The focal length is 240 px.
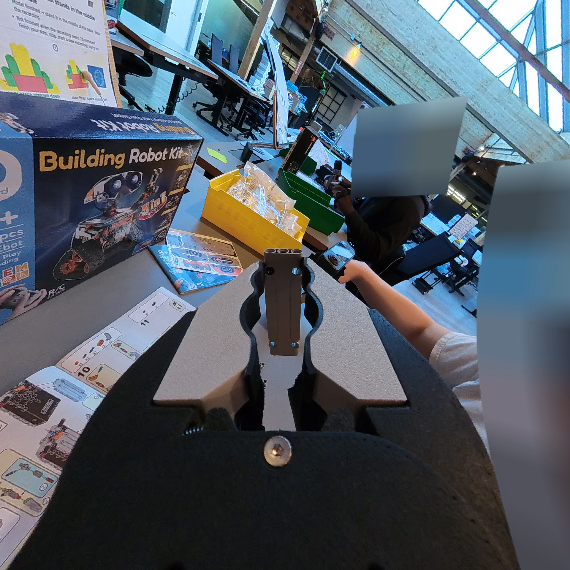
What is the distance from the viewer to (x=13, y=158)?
0.589 ft

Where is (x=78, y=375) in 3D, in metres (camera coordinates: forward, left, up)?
(0.278, 0.240, -0.105)

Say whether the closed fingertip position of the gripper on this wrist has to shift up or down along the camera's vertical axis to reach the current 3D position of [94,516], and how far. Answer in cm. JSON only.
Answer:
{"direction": "down", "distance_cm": 5.5}

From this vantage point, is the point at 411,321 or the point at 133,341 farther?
the point at 411,321

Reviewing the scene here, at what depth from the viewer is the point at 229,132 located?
4.268 metres

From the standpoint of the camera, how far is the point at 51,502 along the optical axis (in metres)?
0.047

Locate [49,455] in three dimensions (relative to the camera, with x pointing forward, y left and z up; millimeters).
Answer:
(218, 215, -155)

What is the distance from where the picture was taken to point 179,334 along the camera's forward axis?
0.084 metres

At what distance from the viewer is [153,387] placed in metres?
0.067

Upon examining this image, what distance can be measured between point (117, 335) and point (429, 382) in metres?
0.379

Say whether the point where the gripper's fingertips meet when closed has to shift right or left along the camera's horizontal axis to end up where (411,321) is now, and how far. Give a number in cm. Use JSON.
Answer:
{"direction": "right", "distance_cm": 28.6}

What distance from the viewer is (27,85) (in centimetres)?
26.8

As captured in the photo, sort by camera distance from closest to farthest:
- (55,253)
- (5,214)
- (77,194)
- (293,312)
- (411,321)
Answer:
(293,312) → (5,214) → (77,194) → (55,253) → (411,321)

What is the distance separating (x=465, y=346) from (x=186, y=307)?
19.12 inches

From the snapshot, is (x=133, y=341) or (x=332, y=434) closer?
(x=332, y=434)

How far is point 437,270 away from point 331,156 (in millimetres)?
2571

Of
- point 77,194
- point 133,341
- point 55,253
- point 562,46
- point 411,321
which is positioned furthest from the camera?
point 562,46

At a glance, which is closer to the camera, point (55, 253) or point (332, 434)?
point (332, 434)

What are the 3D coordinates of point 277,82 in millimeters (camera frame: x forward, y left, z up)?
(1145, 35, 968)

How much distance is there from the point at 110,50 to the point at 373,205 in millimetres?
1122

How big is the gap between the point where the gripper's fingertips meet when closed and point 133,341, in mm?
294

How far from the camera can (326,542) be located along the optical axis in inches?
1.54

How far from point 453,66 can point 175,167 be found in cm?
714.6

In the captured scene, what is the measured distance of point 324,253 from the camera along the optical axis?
0.431m

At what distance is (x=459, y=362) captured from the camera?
396mm

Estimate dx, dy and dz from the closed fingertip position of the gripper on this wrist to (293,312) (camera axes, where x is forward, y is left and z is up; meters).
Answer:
(0.013, -0.006, -0.033)

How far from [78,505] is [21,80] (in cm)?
42.3
